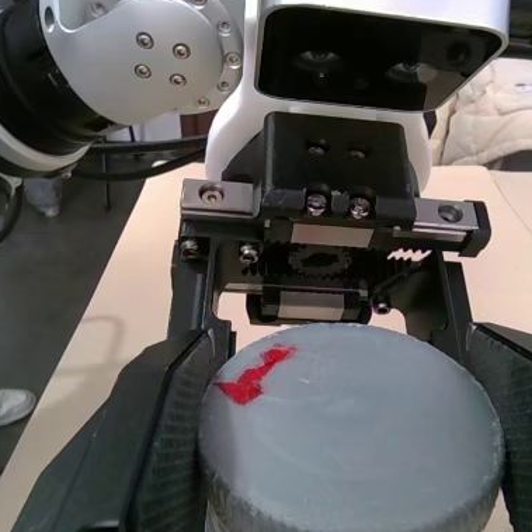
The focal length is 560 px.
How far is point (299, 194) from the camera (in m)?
0.126
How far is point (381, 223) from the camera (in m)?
0.130
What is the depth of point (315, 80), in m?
0.119
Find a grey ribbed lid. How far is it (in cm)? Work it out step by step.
Location: (351, 444)
Edge pixels: (202, 454), (501, 454)
Apparent span = 501 − 202 = 299 px
Actual span ≈ 4.3 cm
Distance = focal length × actual span / apparent span = 560 × 4.3 / 299 = 8.1 cm
